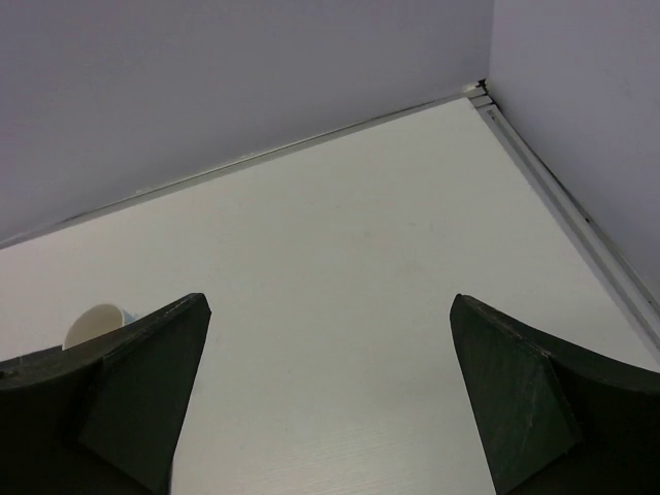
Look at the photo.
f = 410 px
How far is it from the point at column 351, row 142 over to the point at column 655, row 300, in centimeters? 48.6 cm.
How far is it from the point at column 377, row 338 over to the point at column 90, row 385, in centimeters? 43.8 cm.
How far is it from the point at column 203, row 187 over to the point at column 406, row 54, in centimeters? 42.7 cm.
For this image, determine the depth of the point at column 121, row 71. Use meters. 0.615 m.
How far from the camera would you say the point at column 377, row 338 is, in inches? 19.5 in.
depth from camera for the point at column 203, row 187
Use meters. 0.749 m.
